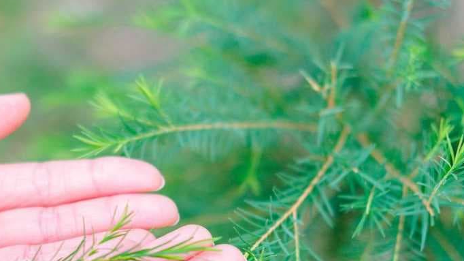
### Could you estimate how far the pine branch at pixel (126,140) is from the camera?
About 0.273 m.

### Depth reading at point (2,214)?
About 0.310 m.

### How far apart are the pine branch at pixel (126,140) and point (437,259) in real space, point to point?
About 0.129 m.

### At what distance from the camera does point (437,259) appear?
About 0.291 m.

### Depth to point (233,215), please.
About 0.324 m.

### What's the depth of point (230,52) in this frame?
About 0.346 m.

